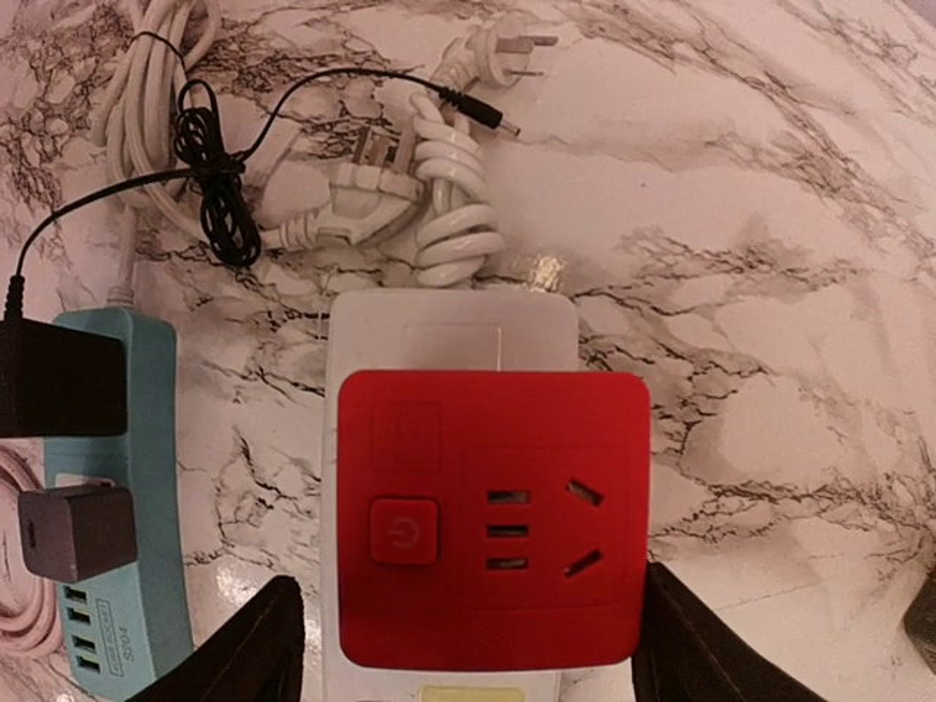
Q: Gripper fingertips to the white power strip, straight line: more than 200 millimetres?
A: Nope.
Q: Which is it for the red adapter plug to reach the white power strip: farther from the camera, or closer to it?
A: farther
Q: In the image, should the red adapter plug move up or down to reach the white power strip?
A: up
